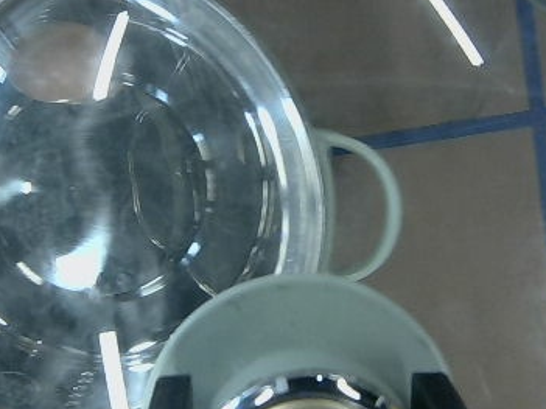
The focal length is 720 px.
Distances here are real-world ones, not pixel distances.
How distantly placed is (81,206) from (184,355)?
0.14 meters

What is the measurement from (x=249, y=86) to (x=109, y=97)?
52 millimetres

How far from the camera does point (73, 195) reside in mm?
275

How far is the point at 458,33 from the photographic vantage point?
16.95 inches

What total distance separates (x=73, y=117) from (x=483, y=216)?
281mm

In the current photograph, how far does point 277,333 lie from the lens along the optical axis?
15.2 cm

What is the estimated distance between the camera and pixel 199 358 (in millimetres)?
153

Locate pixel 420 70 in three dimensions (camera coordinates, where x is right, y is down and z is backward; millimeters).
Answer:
(90, -81, -435)

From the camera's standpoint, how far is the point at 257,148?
0.930ft

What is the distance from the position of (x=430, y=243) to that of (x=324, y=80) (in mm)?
121

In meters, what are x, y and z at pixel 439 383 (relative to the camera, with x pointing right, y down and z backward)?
(0.034, 0.036, -0.151)

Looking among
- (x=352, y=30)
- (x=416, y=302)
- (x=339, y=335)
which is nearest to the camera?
(x=339, y=335)

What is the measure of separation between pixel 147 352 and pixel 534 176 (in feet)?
0.88

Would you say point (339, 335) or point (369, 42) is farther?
point (369, 42)

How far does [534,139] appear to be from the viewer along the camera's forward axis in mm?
442

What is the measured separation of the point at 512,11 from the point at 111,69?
276 mm

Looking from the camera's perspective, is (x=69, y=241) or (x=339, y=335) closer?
(x=339, y=335)

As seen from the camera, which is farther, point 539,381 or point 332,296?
point 539,381

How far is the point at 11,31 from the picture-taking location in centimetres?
19.5

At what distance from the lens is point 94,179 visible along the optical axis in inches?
10.89

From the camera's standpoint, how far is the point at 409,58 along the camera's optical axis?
43.3 centimetres

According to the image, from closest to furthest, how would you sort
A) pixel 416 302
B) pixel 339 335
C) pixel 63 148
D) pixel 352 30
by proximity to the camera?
pixel 339 335 → pixel 63 148 → pixel 352 30 → pixel 416 302

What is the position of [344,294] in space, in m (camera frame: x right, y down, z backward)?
(0.016, 0.020, -0.160)
